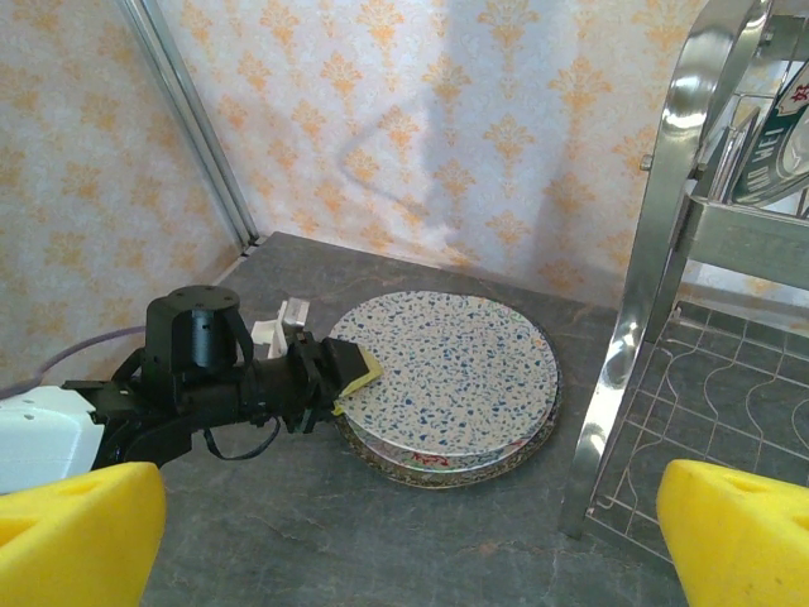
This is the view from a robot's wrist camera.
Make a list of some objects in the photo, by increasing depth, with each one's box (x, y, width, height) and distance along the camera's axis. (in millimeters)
metal dish rack: [560, 0, 249, 560], 506 mm
speckled round board: [331, 292, 229, 195], 552 mm

